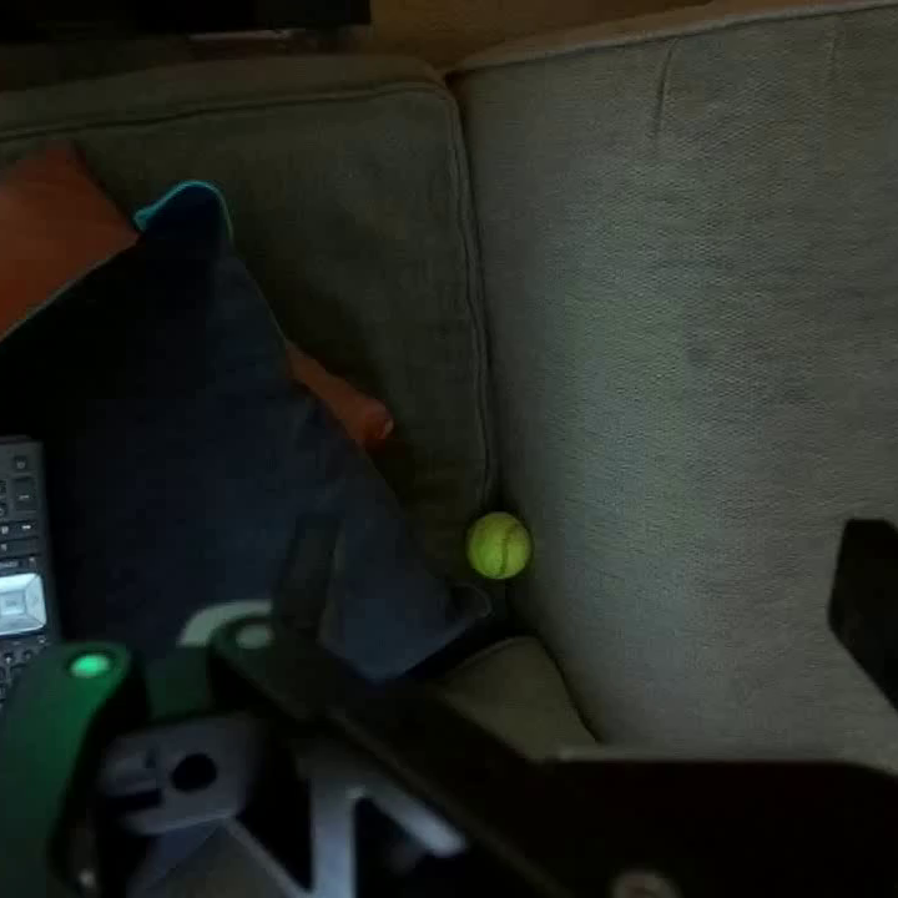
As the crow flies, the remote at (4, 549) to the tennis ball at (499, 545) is eighteen inches.
